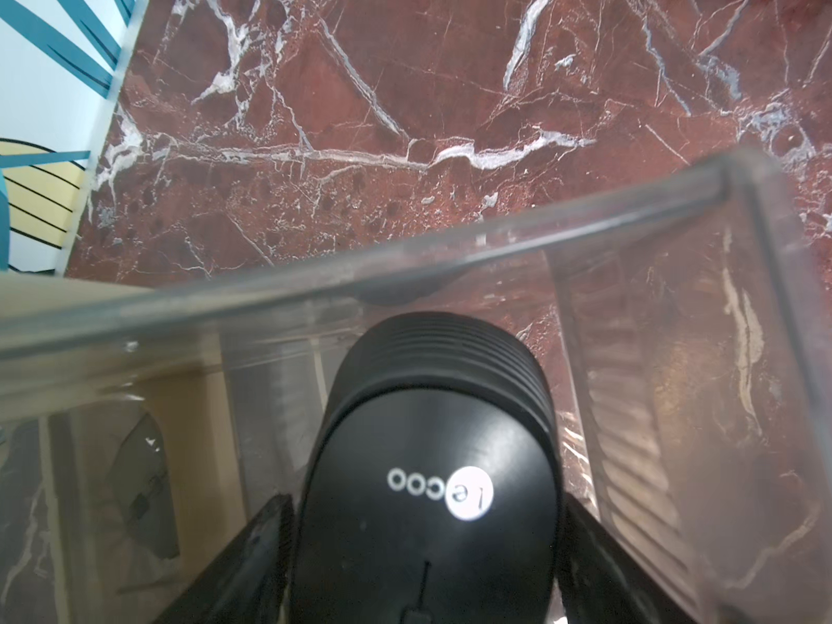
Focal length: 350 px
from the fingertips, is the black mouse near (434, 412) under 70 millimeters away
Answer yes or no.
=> yes
